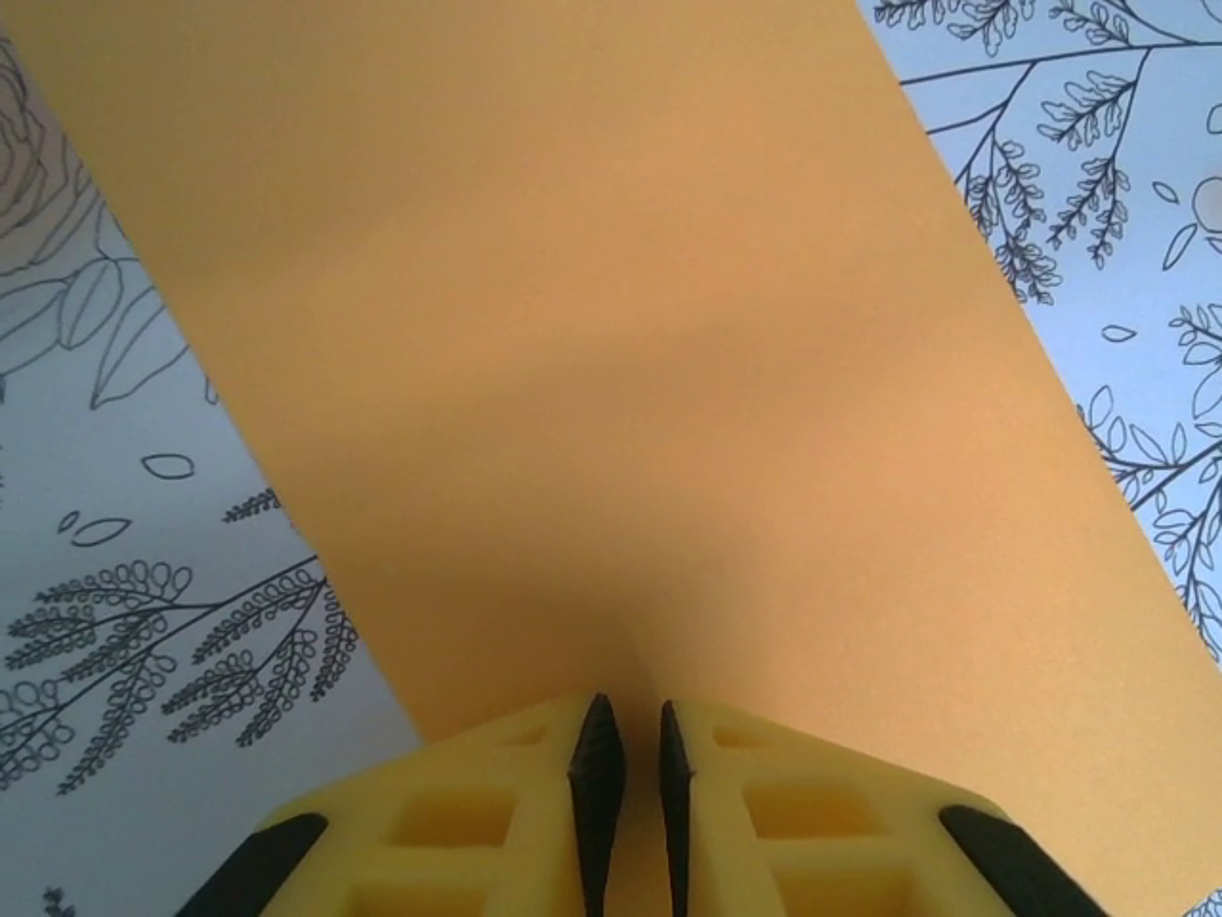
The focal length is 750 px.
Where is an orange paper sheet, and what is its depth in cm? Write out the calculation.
Position in the image: (600, 316)
Endpoints: (344, 600), (974, 233)
Size in pixels = sqrt((974 - 344)**2 + (600 - 233)**2) = 729 px
Real size ~ 9.9 cm
Distance = focal length * real size / size in pixels = 750 * 9.9 / 729 = 10.2 cm
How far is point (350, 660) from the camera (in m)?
0.088
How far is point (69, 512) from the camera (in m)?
0.084
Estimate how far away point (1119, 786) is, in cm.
10.6
